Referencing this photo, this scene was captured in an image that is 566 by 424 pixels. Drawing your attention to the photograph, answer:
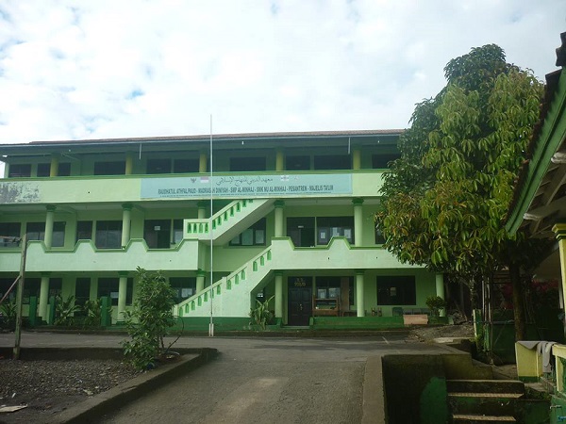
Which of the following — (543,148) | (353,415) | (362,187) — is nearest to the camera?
(543,148)

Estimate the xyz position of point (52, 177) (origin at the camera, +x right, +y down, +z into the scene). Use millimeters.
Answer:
(-10900, -1627, 26078)

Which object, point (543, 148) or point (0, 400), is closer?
point (543, 148)

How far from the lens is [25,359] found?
33.1ft

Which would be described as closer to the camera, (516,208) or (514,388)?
(516,208)

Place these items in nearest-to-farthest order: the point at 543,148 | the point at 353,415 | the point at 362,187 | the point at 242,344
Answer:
the point at 543,148 → the point at 353,415 → the point at 242,344 → the point at 362,187

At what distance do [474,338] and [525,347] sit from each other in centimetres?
433

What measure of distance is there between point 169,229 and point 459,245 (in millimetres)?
18508

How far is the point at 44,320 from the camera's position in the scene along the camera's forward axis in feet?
84.0

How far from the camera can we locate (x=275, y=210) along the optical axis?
25.2 metres

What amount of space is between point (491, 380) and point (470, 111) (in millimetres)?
5864

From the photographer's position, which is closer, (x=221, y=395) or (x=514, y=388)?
(x=221, y=395)

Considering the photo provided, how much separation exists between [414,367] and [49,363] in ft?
20.7

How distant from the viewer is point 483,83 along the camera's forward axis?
12.9 m

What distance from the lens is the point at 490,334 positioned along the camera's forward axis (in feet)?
42.7

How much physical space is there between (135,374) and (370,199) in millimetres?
17774

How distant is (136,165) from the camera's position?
92.9ft

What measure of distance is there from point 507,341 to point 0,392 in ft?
35.1

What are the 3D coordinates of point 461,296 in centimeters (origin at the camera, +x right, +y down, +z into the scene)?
(822, 388, 2538)

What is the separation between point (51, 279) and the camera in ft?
92.9

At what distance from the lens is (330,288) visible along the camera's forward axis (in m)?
26.4

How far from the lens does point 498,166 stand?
38.7ft

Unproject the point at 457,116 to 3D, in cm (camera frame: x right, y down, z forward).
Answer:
(388, -212, 1223)
